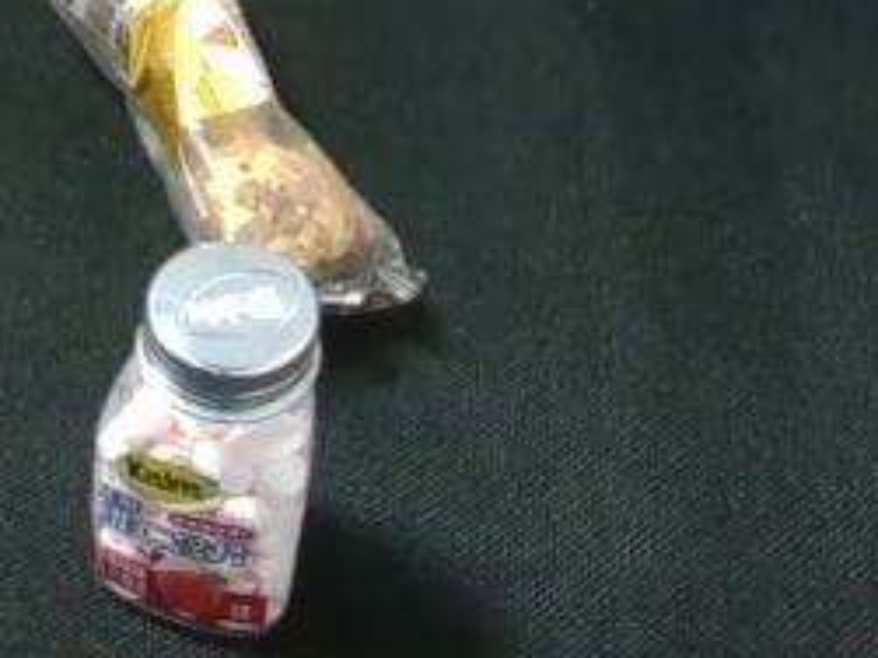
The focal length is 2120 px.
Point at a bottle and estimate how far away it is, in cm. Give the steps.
Pixel: (208, 411)
Edge pixels: (98, 422), (310, 448)
Apparent size = √((310 - 98)² + (448 - 422)²) = 214 px
Actual size ≈ 4.0 cm
Depth = focal length × actual size / apparent size = 2120 × 4.0 / 214 = 39.6 cm
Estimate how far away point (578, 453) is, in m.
0.470
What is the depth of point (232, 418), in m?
0.377
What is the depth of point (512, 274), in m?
0.503
